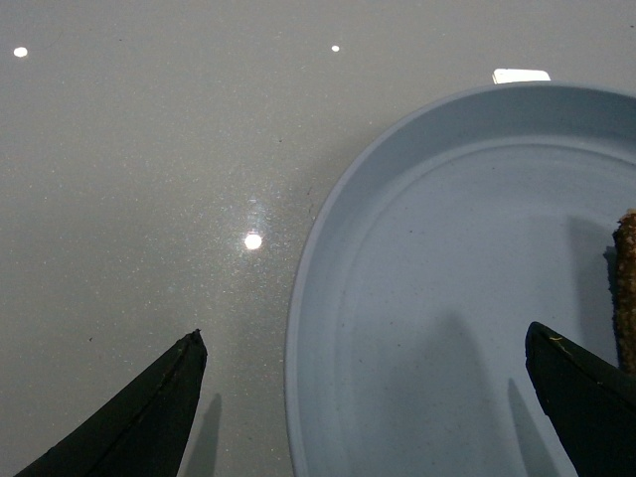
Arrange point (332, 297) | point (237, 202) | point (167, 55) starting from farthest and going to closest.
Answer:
1. point (167, 55)
2. point (237, 202)
3. point (332, 297)

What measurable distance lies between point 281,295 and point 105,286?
0.185 feet

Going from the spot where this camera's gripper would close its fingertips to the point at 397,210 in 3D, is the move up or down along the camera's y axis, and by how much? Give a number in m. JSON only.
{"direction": "up", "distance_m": 0.033}

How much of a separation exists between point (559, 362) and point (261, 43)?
174 millimetres

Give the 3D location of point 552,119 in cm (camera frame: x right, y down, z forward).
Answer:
(8.6, -4.6, 14.5)

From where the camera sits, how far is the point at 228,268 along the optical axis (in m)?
0.131

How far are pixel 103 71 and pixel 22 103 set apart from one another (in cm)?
3.4

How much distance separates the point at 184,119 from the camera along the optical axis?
159mm

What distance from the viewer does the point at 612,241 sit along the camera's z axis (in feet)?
0.467

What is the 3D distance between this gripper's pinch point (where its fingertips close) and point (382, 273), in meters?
0.033

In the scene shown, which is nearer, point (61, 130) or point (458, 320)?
point (458, 320)

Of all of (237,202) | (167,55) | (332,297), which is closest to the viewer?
(332,297)

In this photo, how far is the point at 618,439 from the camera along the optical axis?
73 millimetres

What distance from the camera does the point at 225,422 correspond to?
0.111 m

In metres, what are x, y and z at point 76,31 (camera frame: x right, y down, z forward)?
(-0.111, -0.098, 0.180)

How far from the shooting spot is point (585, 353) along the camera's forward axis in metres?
0.086

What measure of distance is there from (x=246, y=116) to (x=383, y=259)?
82mm

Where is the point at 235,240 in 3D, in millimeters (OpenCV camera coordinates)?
(-29, -1, 136)

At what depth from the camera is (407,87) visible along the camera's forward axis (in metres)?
0.175

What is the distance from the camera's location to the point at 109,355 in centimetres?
11.7

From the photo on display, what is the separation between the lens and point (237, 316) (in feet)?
0.407

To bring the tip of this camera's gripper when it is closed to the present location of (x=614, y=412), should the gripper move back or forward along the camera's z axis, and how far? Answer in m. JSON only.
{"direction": "back", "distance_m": 0.028}

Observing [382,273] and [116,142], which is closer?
[382,273]

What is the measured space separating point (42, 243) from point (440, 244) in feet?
0.444

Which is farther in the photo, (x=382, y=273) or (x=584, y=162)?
(x=584, y=162)

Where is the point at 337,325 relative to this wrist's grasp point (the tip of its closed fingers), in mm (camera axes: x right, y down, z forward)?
(-3, 3, 16)

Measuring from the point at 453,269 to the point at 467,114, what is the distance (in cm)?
5.4
